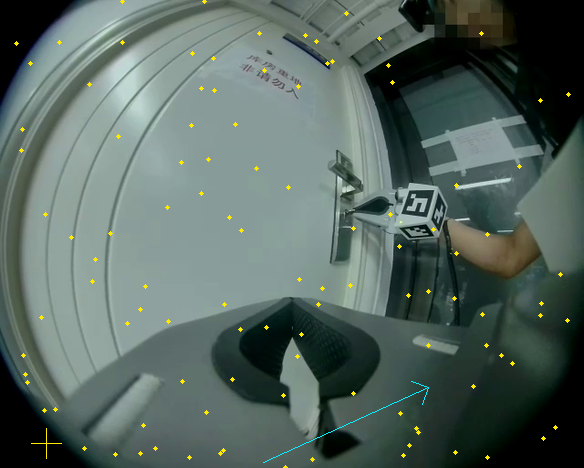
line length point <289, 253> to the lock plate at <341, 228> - 16.3 cm
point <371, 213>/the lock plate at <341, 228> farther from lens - the lock plate at <341, 228>
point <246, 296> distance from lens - 22.4 cm
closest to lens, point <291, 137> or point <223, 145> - point <223, 145>
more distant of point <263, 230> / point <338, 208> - point <338, 208>
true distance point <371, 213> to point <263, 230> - 24.2 cm
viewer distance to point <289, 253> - 27.4 cm
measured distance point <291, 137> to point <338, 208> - 21.4 cm
